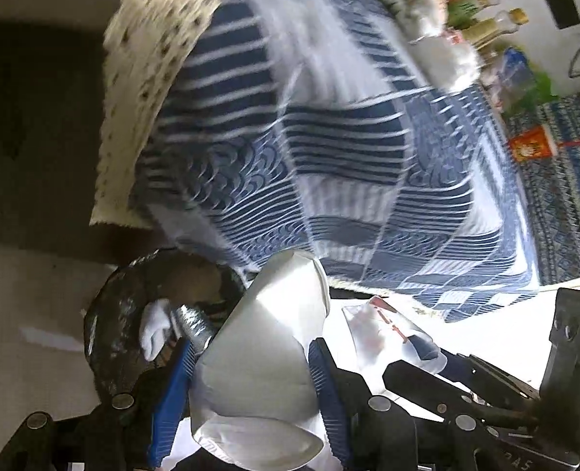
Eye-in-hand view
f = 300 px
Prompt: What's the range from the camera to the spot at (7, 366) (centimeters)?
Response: 48.4

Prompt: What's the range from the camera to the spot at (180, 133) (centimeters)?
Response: 13.6

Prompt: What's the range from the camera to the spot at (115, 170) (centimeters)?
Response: 21.5

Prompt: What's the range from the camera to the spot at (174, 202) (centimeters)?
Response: 19.8

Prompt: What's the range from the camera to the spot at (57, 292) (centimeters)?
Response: 63.6

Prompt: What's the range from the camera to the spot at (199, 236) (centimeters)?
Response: 25.5

